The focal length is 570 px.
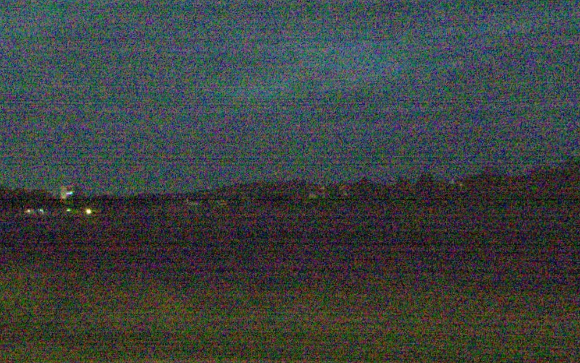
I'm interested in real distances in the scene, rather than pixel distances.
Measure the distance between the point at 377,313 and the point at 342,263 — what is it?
32.0 ft

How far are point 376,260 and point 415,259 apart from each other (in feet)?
4.41

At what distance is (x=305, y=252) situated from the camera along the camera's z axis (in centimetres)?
2580

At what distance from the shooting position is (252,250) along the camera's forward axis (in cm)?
2856

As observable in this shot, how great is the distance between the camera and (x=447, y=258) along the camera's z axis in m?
20.9

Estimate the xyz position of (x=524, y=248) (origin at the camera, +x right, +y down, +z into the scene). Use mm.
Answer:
(9507, 2684, 24980)

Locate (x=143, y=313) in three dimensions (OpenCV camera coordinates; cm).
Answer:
(-318, 274, 1199)

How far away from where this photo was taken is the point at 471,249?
2356 cm

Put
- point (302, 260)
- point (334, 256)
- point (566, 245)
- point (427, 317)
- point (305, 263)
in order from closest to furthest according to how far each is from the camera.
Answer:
point (427, 317) < point (305, 263) < point (302, 260) < point (334, 256) < point (566, 245)

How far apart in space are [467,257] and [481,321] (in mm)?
11500

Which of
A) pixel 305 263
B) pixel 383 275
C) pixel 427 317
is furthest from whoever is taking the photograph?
pixel 305 263

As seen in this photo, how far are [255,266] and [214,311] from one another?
8.55m

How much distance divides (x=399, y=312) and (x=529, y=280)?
21.2 ft

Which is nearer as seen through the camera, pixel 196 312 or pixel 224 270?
pixel 196 312

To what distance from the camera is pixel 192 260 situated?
2328cm

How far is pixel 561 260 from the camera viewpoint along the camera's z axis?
19.1m

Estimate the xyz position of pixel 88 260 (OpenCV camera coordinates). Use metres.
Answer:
(-8.94, 3.36, 24.33)

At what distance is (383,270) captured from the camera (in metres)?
17.7

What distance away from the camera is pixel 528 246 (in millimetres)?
25860

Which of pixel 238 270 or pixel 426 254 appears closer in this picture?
pixel 238 270

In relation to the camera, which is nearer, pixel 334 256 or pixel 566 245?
pixel 334 256

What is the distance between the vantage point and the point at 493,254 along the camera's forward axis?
69.9 ft

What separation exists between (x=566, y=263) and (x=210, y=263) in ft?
39.0
